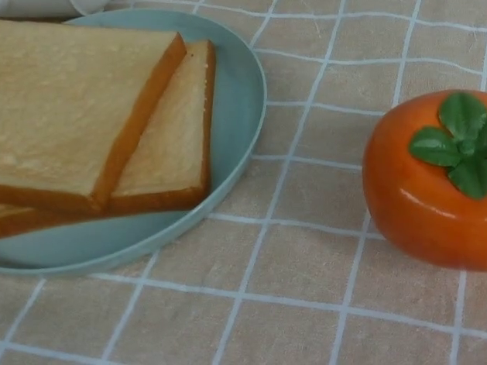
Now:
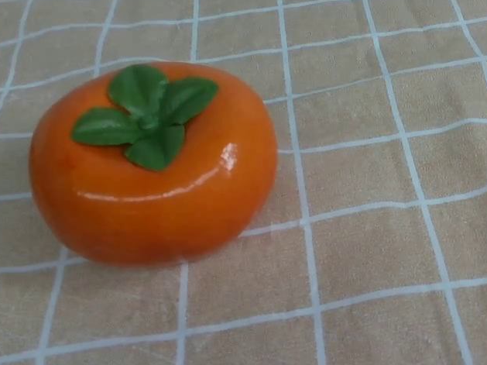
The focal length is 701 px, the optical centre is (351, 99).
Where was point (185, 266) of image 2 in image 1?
[463, 271]
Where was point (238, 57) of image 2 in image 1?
out of view
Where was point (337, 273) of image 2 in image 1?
out of view
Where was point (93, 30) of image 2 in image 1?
[401, 22]
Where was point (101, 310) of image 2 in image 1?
[392, 287]
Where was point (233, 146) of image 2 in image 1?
out of view
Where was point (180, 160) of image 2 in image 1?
out of view
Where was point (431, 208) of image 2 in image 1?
out of view
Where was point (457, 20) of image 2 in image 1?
out of view
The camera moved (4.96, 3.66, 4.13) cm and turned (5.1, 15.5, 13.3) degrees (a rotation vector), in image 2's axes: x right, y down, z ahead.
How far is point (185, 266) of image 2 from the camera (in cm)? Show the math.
Match in image 1: (463, 271)
Lens distortion: small
Corrected for the turn = (463, 271) rotated by (-5.1, -15.5, -13.3) degrees = (318, 327)
Shift in x = 318 - 185 = 133 px
Pixels from centre = 318 - 351 = -33 px
Depth = (focal length × move right - pixels from centre × move ahead) / shift = (701 × 4.96 - (-33) × 4.13) / 133 = (3476.96 - (-136.29)) / 133 = 3613.25 / 133 = 27.2 cm
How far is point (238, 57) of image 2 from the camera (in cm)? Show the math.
Match in image 1: out of view, so can't triangulate
Estimated depth ≈ 37.1 cm
